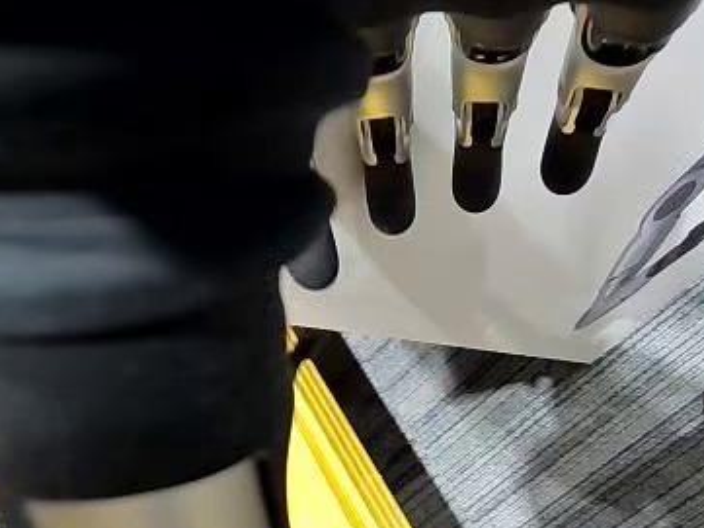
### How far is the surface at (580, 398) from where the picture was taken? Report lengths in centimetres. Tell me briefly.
The scene depth at the surface at (580, 398) is 53.3 cm.

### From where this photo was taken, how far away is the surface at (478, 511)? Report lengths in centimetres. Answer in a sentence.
The distance from the camera to the surface at (478, 511) is 57.6 cm.

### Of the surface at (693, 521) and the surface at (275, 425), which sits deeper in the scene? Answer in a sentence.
Looking at the surface at (693, 521) and the surface at (275, 425), the one further back is the surface at (693, 521).

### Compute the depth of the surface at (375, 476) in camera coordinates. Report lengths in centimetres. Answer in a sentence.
The surface at (375, 476) has a depth from the camera of 48.4 cm.

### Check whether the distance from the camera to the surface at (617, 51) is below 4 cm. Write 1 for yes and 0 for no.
0

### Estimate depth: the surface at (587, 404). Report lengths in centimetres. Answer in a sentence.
Relative to the camera, the surface at (587, 404) sits at a depth of 52.7 cm.

